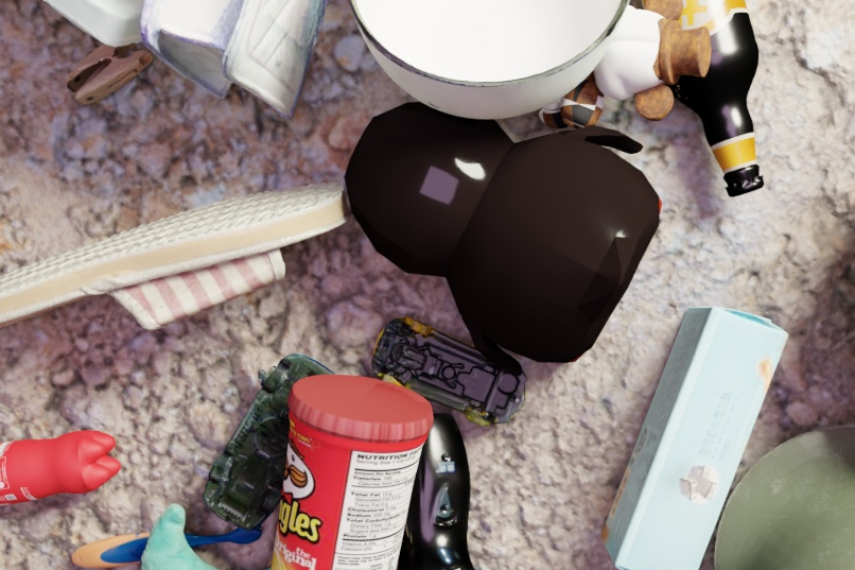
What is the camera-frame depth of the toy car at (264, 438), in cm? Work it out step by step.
Edge pixels: (300, 354), (229, 522)
Physical size across the view: about 12.1 cm
Apparent size = sqrt((300 - 229)^2 + (522 - 354)^2) = 182 px
Focal length: about 970 px
Depth = focal length * physical size / apparent size = 970 * 12.1 / 182 = 64.5 cm
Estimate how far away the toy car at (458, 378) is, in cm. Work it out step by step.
Edge pixels: (374, 343), (523, 402)
Physical size across the view: about 10.5 cm
Apparent size = sqrt((523 - 374)^2 + (402 - 343)^2) = 160 px
Depth = focal length * physical size / apparent size = 970 * 10.5 / 160 = 63.7 cm
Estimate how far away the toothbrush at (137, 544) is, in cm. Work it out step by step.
Edge pixels: (72, 560), (260, 529)
Physical size across the view: about 13.1 cm
Apparent size = sqrt((260 - 72)^2 + (560 - 529)^2) = 191 px
Depth = focal length * physical size / apparent size = 970 * 13.1 / 191 = 66.5 cm
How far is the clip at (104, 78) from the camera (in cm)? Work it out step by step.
Edge pixels: (75, 99), (145, 48)
Physical size across the view: about 5.7 cm
Apparent size = sqrt((145 - 75)^2 + (99 - 48)^2) = 87 px
Depth = focal length * physical size / apparent size = 970 * 5.7 / 87 = 63.6 cm
